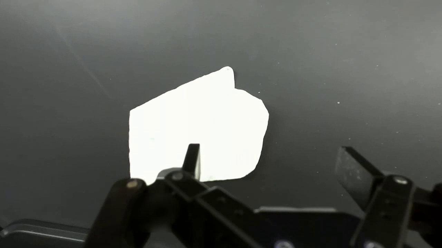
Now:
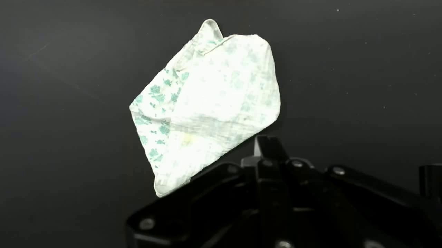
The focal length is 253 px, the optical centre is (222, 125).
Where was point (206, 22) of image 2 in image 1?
[225, 68]
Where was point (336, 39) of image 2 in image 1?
[326, 126]
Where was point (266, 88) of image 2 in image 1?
[250, 146]
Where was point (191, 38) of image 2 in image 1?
[207, 74]
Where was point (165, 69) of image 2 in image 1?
[173, 93]
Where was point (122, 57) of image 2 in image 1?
[140, 64]
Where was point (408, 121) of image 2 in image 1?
[354, 214]
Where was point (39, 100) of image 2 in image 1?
[50, 69]
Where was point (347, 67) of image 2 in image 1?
[325, 152]
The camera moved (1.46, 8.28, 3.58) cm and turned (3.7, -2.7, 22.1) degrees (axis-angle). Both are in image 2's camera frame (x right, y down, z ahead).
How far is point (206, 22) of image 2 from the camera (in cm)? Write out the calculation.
Match in image 1: (225, 68)
Lens distortion: small
With the camera's turn undone = (225, 68) rotated by (-3.7, 2.7, -22.1) degrees = (218, 85)
Parallax in y = 85 - 22 = 63 px
Pixels from centre = 85 - 125 = -40 px
Depth = (focal length * move down - pixels from centre * move ahead) / parallax = (253 * 8.28 - (-40) * 3.58) / 63 = (2094.84 - (-143.2)) / 63 = 2238.04 / 63 = 35.5 cm
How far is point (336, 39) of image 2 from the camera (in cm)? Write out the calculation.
Match in image 1: (326, 126)
Lens distortion: small
With the camera's turn undone = (326, 126) rotated by (-3.7, 2.7, -22.1) degrees = (335, 100)
Parallax in y = 100 - 39 = 61 px
Pixels from centre = 100 - 125 = -25 px
Depth = (focal length * move down - pixels from centre * move ahead) / parallax = (253 * 8.28 - (-25) * 3.58) / 61 = (2094.84 - (-89.5)) / 61 = 2184.34 / 61 = 35.8 cm
